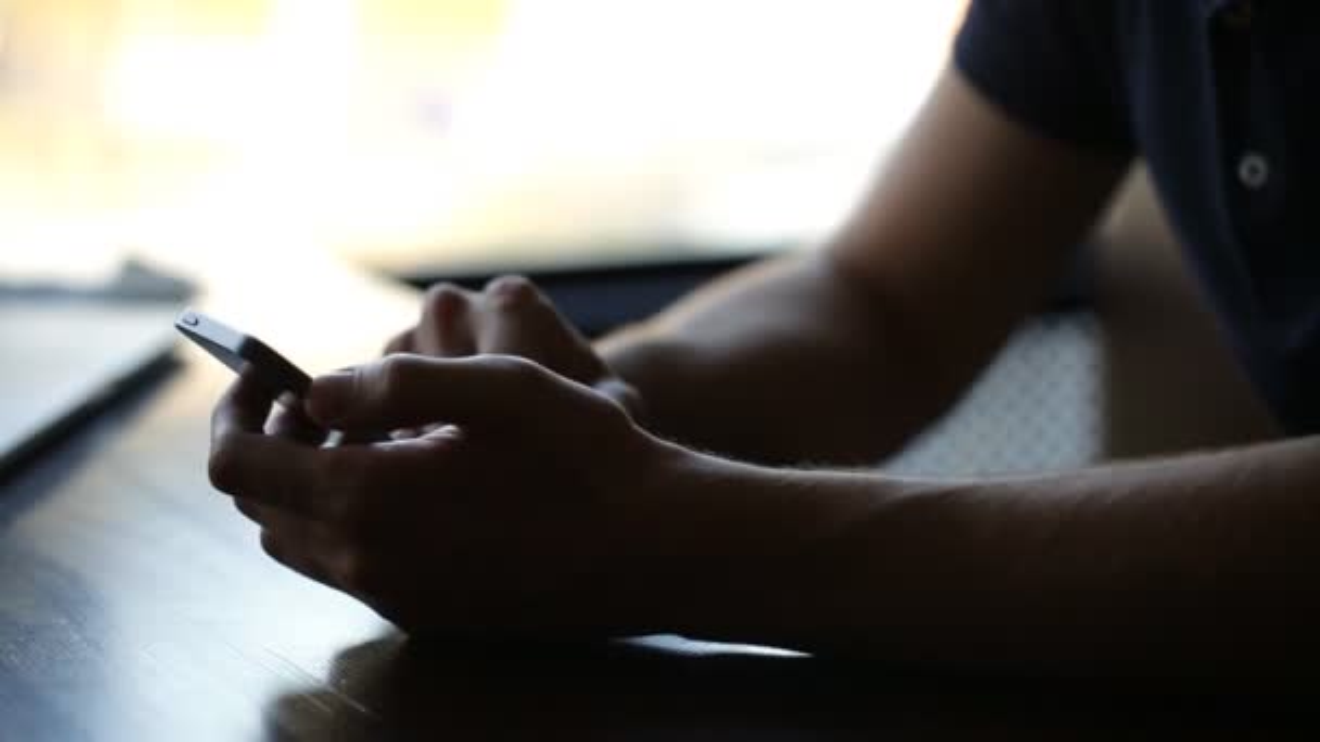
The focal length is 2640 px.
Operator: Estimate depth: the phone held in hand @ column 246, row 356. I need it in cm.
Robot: 91
